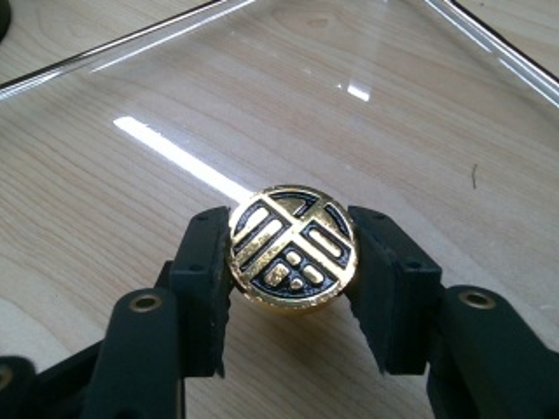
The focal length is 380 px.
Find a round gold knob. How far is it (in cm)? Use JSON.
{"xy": [292, 255], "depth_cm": 8.5}
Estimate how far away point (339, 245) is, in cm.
8.5
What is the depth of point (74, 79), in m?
0.175
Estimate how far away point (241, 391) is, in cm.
11.2
